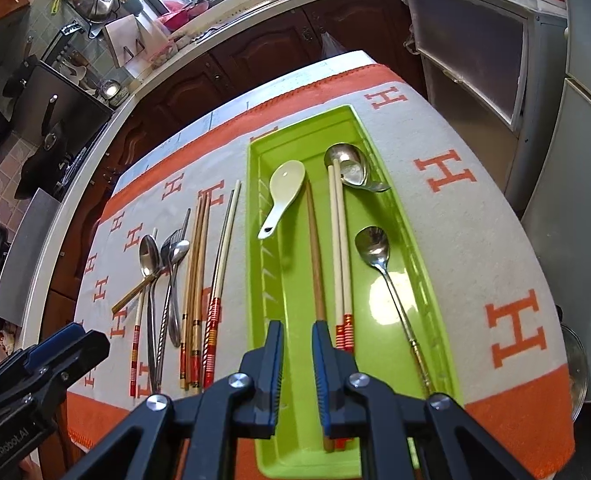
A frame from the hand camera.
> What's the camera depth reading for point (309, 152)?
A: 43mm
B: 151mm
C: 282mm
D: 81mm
C: 282mm
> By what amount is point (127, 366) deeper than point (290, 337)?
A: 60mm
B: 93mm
A: 60mm
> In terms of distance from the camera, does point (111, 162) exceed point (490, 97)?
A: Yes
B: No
A: Yes
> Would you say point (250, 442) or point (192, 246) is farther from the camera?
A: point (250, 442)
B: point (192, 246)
B: point (192, 246)
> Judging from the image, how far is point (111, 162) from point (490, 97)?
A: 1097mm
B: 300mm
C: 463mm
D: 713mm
A: 1097mm
